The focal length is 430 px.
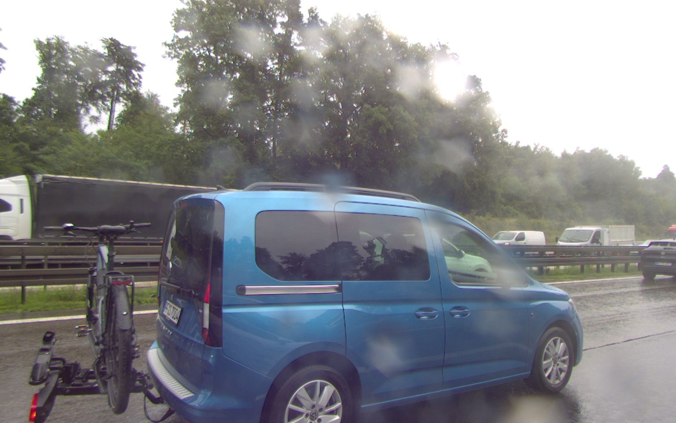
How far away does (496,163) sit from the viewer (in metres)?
78.0

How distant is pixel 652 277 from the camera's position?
17.0 m

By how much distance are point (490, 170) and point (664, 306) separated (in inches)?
2162

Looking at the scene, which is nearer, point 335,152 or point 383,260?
point 383,260

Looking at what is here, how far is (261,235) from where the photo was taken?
2694 millimetres

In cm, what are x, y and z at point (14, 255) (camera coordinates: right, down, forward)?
(-742, 97, 935)

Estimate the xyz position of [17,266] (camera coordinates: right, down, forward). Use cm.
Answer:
(-705, 116, 897)

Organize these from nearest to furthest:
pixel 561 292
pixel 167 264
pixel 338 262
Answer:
pixel 167 264 < pixel 338 262 < pixel 561 292

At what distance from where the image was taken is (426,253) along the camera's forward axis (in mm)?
3418

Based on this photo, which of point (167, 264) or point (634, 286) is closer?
point (167, 264)

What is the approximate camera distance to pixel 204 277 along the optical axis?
2439mm

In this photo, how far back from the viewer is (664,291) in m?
16.7

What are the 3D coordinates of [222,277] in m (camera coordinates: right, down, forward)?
(-0.68, 0.38, 2.47)

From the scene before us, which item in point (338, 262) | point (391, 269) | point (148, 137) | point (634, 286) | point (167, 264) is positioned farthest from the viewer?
point (148, 137)

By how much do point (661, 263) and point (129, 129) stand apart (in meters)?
45.1

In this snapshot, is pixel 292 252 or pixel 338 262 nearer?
pixel 292 252

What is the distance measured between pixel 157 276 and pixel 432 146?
56.8 m

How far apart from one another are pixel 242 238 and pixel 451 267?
1806 mm

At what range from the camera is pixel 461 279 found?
3798 millimetres

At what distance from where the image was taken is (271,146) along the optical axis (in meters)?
51.6

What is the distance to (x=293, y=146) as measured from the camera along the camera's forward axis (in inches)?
1806

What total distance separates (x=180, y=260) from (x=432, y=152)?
189ft

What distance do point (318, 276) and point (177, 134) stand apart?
41.9m
